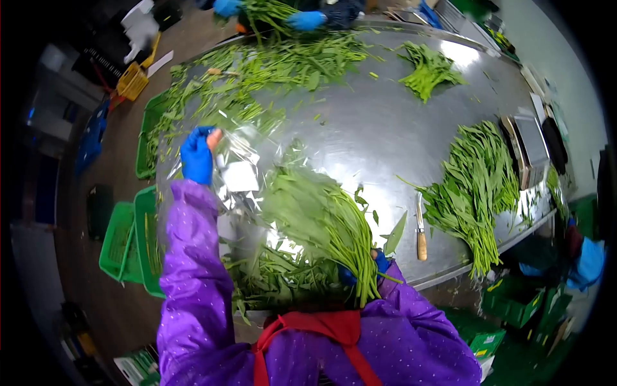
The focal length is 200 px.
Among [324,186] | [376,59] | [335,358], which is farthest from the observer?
[376,59]

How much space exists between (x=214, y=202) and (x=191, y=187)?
0.051m

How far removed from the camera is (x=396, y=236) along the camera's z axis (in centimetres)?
52.8

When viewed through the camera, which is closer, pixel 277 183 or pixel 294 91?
pixel 277 183

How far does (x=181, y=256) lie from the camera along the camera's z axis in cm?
26.4

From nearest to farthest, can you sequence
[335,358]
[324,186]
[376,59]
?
[335,358], [324,186], [376,59]

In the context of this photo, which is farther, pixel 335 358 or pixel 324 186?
pixel 324 186

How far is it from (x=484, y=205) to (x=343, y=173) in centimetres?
47.5

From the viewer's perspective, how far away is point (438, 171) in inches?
21.26

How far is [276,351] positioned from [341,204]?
27.3 cm

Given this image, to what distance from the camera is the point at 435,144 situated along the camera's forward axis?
55.2 centimetres

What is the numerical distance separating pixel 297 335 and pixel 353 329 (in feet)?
0.299

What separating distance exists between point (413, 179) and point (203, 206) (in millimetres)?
556

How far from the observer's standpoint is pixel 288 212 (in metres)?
0.364

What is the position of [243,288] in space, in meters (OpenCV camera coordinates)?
(-0.192, 0.268, 0.499)

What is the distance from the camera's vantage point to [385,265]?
1.278 ft

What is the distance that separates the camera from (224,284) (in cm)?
32.0

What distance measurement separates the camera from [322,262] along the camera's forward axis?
51.0cm

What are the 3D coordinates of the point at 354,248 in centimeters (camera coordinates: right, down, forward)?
(8.4, 10.3, 36.3)

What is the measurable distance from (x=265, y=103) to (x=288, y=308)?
0.640 m

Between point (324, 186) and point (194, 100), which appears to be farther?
point (194, 100)

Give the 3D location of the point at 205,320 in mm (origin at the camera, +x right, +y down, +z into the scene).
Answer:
(-162, 194, 228)

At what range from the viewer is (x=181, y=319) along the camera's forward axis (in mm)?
197
